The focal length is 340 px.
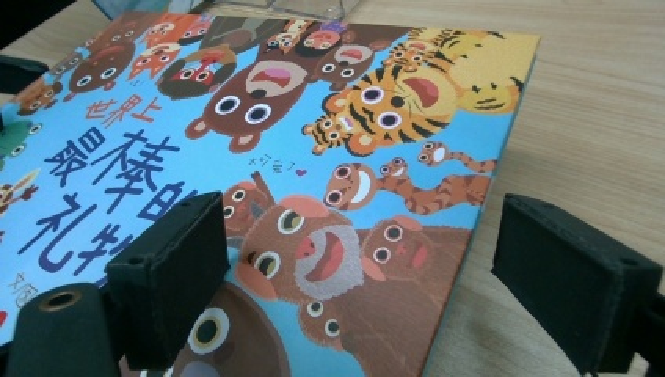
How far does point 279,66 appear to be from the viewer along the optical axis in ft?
0.50

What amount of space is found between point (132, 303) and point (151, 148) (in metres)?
0.10

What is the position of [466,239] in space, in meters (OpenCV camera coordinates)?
(0.035, 0.013, 0.087)

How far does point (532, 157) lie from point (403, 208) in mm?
97

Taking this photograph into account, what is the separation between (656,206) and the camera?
0.435 feet

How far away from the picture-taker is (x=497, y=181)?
15.5cm

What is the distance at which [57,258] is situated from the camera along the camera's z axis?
0.391 ft

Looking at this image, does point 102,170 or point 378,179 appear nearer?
point 378,179

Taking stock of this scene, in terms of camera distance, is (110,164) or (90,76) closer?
(110,164)

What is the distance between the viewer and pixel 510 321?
12.2 cm

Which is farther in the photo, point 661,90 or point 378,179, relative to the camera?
point 661,90

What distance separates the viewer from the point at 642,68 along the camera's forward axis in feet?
0.56

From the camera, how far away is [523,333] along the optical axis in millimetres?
119

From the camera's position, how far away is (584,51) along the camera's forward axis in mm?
187

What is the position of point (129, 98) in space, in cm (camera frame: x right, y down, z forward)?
(-10.2, -4.6, 17.1)

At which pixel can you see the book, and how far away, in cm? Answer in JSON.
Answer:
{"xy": [314, 134], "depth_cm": 12.3}

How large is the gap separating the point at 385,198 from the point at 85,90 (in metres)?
0.18

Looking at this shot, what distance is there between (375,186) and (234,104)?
78 mm
